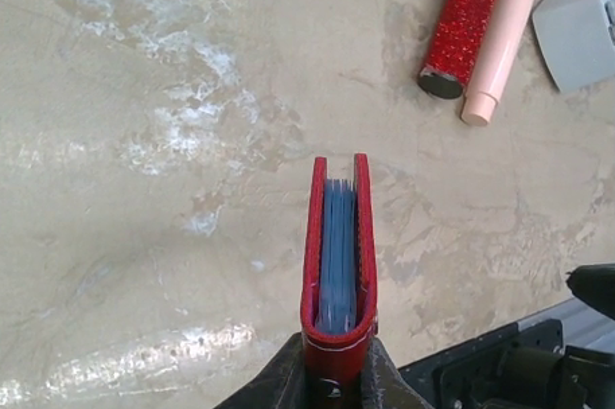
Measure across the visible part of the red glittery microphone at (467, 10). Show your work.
Actual size ≈ 3.7 cm
Endpoints: (446, 3), (489, 19)
Size in pixels = √((489 − 446)² + (19 − 3)²) = 46 px
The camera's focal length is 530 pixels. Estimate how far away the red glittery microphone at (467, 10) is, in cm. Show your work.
Distance = focal length × actual size ÷ size in pixels = 530 × 3.7 ÷ 46 = 42.6 cm
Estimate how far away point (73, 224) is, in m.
0.278
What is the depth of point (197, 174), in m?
0.319
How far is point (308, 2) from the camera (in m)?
0.362
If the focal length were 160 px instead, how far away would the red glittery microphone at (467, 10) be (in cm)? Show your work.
Distance = focal length × actual size ÷ size in pixels = 160 × 3.7 ÷ 46 = 12.9 cm
